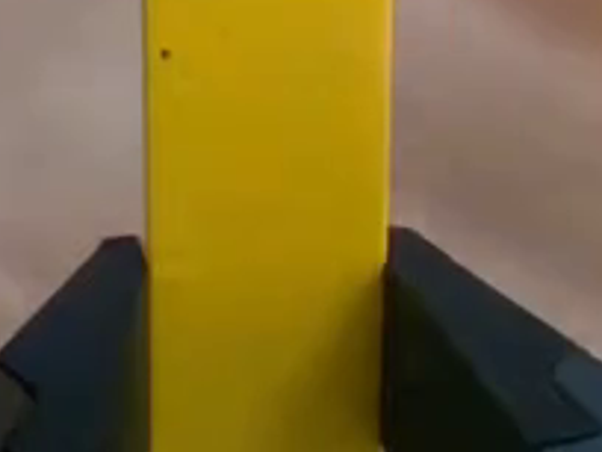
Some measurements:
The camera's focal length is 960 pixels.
The depth at the spot at (585, 10) is 20.1cm.
The depth at the yellow bar at pixel (267, 273) is 9.3cm.
The depth at the spot at (302, 217) is 9.3cm.
